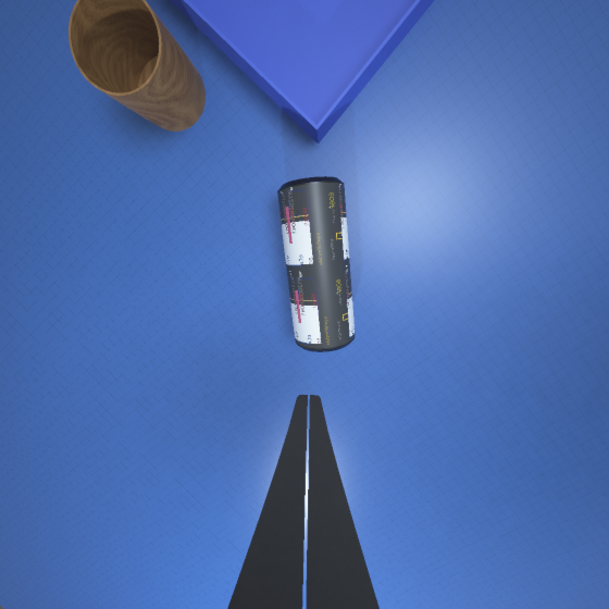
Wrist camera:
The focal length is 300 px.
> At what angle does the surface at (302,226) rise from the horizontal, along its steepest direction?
17°
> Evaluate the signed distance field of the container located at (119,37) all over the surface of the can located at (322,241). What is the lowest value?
9.4 cm
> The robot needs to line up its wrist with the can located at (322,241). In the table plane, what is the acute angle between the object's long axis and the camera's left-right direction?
84°
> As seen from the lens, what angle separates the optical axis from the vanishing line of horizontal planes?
76°
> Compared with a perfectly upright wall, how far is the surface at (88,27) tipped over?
0°
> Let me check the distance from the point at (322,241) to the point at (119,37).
20.5 cm
